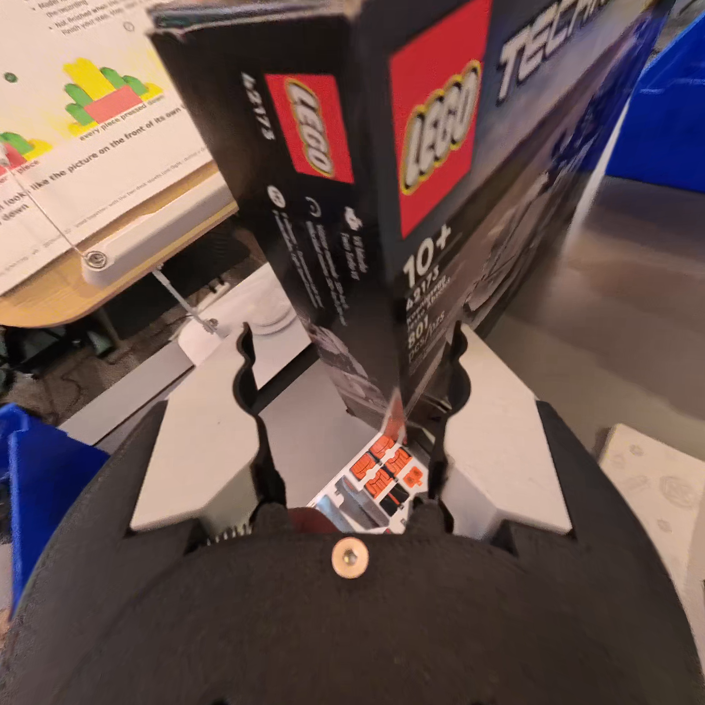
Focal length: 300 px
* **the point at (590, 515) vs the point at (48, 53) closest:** the point at (590, 515)
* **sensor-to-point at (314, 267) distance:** 0.105 m
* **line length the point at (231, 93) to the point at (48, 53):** 0.259 m
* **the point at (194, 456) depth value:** 0.070 m
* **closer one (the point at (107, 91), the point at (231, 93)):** the point at (231, 93)
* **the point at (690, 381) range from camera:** 0.243 m
